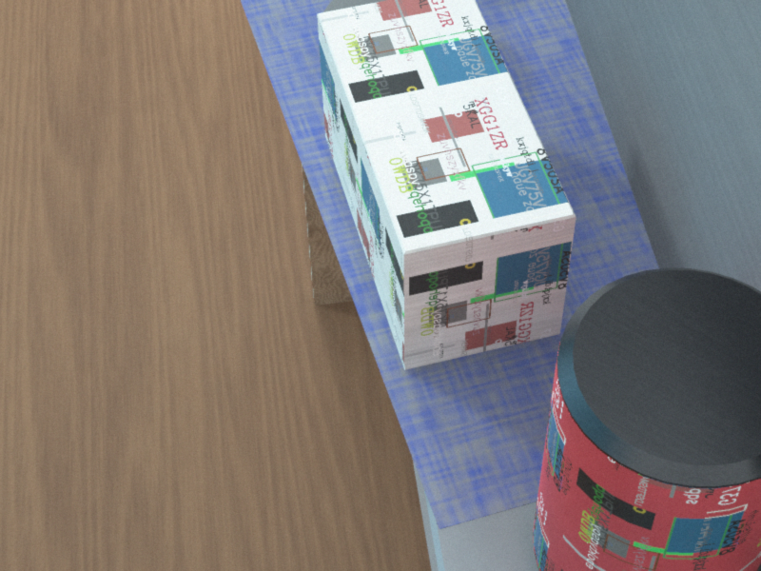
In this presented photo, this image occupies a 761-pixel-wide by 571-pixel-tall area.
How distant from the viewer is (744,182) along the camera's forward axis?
17.80 inches

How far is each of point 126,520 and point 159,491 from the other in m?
0.040

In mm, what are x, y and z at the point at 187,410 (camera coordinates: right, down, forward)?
(-186, 120, 1391)

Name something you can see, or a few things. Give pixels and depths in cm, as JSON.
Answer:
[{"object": "box", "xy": [443, 178], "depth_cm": 50.0}]

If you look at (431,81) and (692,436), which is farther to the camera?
(431,81)

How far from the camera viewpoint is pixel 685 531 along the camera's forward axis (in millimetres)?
401

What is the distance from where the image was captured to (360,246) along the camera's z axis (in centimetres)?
57.1

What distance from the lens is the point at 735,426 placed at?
38.8 cm

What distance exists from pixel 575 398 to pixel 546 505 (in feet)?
0.208

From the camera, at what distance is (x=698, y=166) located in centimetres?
49.6

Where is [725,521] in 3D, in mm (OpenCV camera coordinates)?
(95, 65, 398)

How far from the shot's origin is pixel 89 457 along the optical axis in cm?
136.1

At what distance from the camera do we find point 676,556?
41.2 centimetres

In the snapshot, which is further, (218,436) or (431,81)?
(218,436)

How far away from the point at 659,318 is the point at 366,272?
0.175m

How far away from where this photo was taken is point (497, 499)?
500 mm

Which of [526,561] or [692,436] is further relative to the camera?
[526,561]

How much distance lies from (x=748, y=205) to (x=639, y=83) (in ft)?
0.384
